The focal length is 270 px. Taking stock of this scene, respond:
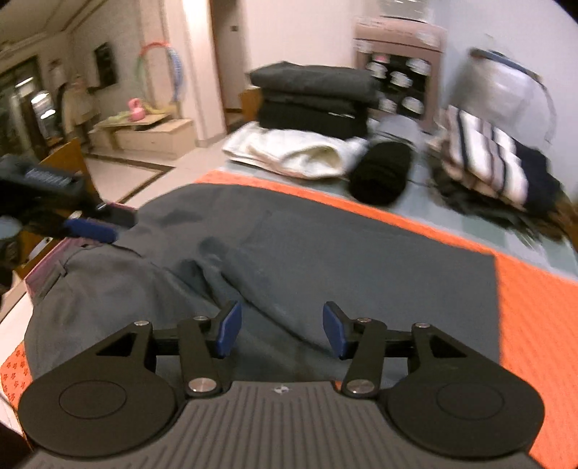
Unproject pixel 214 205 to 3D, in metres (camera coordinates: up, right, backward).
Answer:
(0.061, -0.116, -0.436)

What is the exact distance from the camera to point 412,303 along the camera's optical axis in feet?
0.913

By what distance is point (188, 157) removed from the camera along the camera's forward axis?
2540mm

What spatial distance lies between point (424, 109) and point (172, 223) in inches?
29.48

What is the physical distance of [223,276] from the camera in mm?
285

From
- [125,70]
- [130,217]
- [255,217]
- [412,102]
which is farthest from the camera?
[125,70]

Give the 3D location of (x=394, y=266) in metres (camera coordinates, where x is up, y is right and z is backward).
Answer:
(-0.032, 0.142, -0.320)

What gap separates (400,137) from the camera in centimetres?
47.9

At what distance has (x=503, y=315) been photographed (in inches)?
9.85

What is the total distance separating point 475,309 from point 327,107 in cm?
43.8

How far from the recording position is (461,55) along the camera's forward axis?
1.864 ft

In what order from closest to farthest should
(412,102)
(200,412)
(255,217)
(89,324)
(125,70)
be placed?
1. (200,412)
2. (89,324)
3. (255,217)
4. (412,102)
5. (125,70)

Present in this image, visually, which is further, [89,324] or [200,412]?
[89,324]

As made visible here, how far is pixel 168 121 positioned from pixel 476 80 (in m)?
2.911

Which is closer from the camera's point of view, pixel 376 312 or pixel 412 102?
pixel 376 312

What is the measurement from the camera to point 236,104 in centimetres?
345.1

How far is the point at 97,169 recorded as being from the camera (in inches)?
108.65

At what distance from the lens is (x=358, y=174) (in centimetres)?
41.1

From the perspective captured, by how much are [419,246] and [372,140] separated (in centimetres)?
25.3

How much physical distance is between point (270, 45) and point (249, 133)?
721mm

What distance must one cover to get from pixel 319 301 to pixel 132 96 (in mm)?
3701

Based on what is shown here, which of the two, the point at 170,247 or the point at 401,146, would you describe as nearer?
the point at 170,247

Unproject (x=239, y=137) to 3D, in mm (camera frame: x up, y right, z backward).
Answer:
(236, -100, -573)
